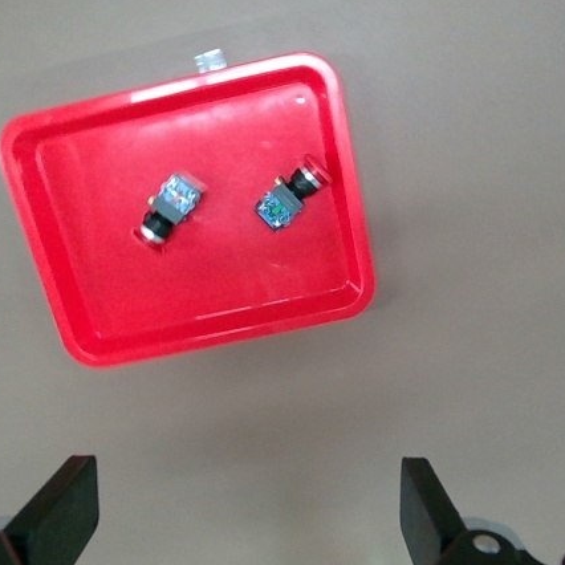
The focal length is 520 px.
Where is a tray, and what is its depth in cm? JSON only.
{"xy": [80, 341], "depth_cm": 54.3}
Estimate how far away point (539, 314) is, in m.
0.562
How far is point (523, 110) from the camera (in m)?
0.507
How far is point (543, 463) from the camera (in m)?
0.610
